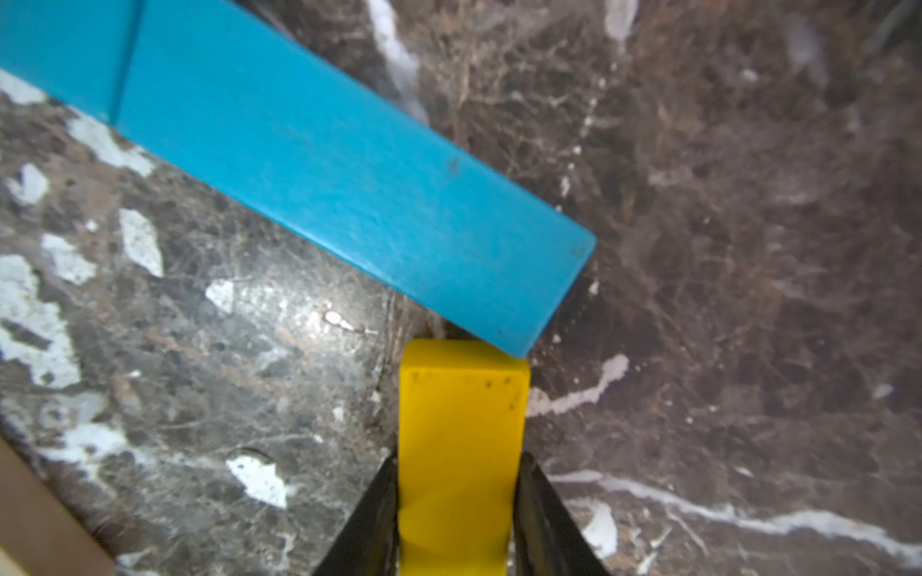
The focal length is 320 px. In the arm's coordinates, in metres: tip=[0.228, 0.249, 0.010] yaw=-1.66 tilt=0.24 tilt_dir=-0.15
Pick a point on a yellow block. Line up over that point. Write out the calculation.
Yellow block: pixel (462, 382)
Spot straight below the gripper: (459, 472)
Error right in the image ~ 0.000 m
Error up in the image ~ 0.034 m
Image right, in the arm's axes = (cos(yaw), sin(yaw)) = (cos(-1.66), sin(-1.66)) = (-0.089, -0.996)
Image up, in the arm's axes = (-sin(yaw), cos(yaw)) = (0.996, -0.089)
Move = error right * image right + error up * image up = 0.000 * (-0.089, -0.996) + 0.034 * (0.996, -0.089) = (0.034, -0.003) m
Goal = tip + move = (0.228, 0.249) + (0.034, -0.003) = (0.262, 0.246) m
Length of the move = sqrt(0.034**2 + (-0.003)**2) = 0.034 m
Lined up to begin with (within 0.02 m)? 0.034 >= 0.02, so no
